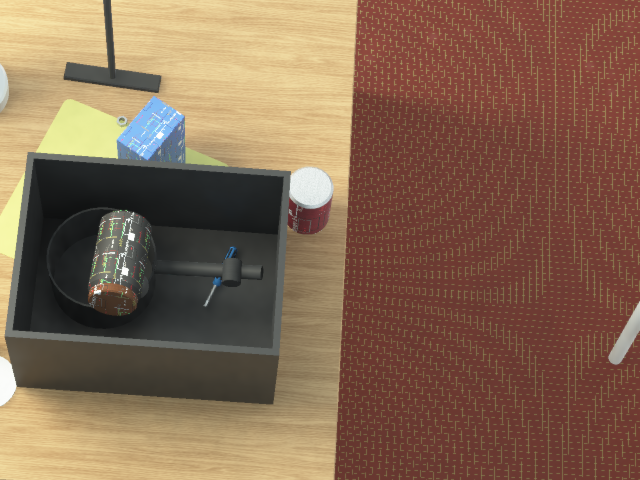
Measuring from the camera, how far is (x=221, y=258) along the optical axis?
3.12 metres

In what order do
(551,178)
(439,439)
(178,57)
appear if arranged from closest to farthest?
(178,57) → (439,439) → (551,178)

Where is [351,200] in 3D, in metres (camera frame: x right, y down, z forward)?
(0.066, -0.083, 4.079)

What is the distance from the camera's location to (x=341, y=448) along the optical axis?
12.653ft

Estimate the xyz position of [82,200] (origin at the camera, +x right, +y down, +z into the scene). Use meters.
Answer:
(-0.375, -0.062, 3.058)

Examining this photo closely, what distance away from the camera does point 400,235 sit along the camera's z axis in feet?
13.30

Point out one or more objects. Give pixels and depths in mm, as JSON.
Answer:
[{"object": "can", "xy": [309, 200], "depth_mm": 3051}]

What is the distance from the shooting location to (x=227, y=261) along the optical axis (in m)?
2.98

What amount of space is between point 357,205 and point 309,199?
1027 millimetres

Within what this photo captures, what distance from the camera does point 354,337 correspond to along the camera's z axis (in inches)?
155.67

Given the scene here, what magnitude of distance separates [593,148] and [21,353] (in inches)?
66.67

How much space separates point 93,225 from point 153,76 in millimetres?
303

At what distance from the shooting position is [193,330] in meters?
3.06

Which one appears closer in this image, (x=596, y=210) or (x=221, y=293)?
(x=221, y=293)

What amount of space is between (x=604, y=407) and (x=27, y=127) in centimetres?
139.1

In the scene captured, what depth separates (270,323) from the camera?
3077 millimetres

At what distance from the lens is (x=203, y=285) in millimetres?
3096

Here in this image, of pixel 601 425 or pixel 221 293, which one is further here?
pixel 601 425
